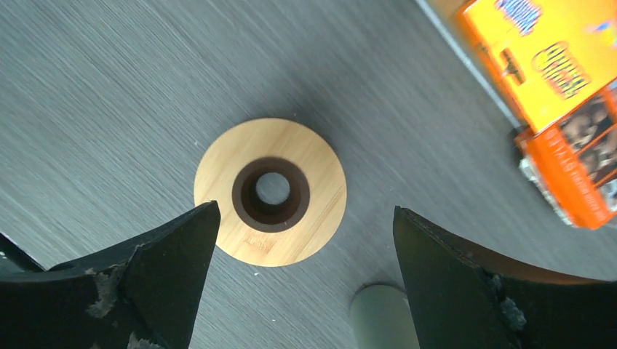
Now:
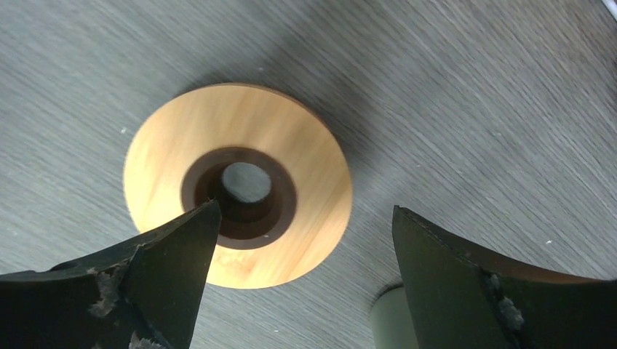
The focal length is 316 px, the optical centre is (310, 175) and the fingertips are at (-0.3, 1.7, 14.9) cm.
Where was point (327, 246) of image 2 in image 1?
[325, 237]
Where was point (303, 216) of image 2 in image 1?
[312, 211]
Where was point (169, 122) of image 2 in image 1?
[236, 137]
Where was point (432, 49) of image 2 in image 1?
[400, 115]
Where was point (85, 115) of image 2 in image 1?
[173, 129]
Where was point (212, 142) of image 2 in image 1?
[261, 153]
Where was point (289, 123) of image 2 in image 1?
[313, 144]
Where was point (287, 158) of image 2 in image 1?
[307, 167]
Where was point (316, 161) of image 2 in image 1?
[326, 171]
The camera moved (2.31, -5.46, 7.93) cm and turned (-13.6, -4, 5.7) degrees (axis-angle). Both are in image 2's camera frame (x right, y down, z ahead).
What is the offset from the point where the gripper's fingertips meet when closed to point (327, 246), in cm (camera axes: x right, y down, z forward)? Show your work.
Match in image 1: (325, 237)
Lens distortion: small
Without the rotation = (325, 237) rotated by (13.6, 4, -5.7) degrees = (349, 159)
Disparity in y = 159 - 246 = -87 px
Pixels from centre = 159 - 175 = -16 px
Depth = (focal length × move down - pixels from centre × move ahead) / disparity = (316 × (-5.46) - (-16) × 7.93) / (-87) = (-1725.36 - (-126.88)) / (-87) = -1598.48 / (-87) = 18.4 cm
Right of the camera = (x - centre x) × depth / focal length = (327 - 310) × 18.4 / 316 = 1.0 cm
Down from the camera = (y - centre y) × depth / focal length = (246 - 175) × 18.4 / 316 = 4.1 cm
Offset = (right, down, depth) - fingertips = (1.0, 4.1, 18.4) - (-0.3, 1.7, 14.9) = (1.3, 2.4, 3.5) cm
If I closed now, would that point be between the fingertips? no
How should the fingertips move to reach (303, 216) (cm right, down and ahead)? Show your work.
Match in image 1: (312, 211)
Lens distortion: small
Without the rotation = (312, 211) rotated by (13.6, 4, -5.7) degrees = (334, 134)
Disparity in y = 134 - 216 = -82 px
Pixels from centre = 134 - 175 = -41 px
Depth = (focal length × move down - pixels from centre × move ahead) / disparity = (316 × (-5.46) - (-41) × 7.93) / (-82) = (-1725.36 - (-325.13)) / (-82) = -1400.23 / (-82) = 17.1 cm
Right of the camera = (x - centre x) × depth / focal length = (303 - 310) × 17.1 / 316 = -0.4 cm
Down from the camera = (y - centre y) × depth / focal length = (216 - 175) × 17.1 / 316 = 2.2 cm
Offset = (right, down, depth) - fingertips = (-0.4, 2.2, 17.1) - (-0.3, 1.7, 14.9) = (-0.1, 0.5, 2.2) cm
If I closed now, would that point be between the fingertips? no
